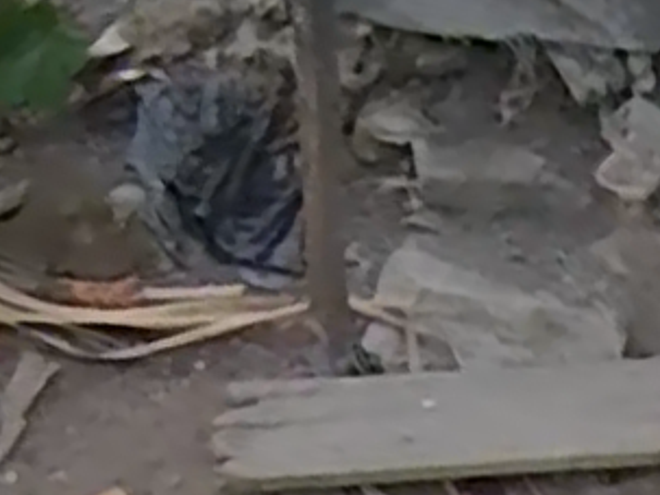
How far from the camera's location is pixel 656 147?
120.3 cm

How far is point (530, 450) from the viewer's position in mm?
1011

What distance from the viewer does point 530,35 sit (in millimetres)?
1237

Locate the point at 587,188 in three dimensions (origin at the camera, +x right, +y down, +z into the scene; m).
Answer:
(0.215, -0.049, 1.203)

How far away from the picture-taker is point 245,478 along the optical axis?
987mm

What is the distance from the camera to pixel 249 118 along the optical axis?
1.278 m

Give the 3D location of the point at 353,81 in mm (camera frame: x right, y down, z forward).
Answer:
(21, -148, 1273)

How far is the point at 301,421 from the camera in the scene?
102.9 cm

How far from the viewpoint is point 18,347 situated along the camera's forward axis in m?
1.137

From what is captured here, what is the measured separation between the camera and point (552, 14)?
4.068 ft

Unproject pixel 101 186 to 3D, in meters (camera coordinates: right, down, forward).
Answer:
(-0.204, -0.054, 1.262)

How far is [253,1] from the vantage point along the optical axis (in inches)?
53.11
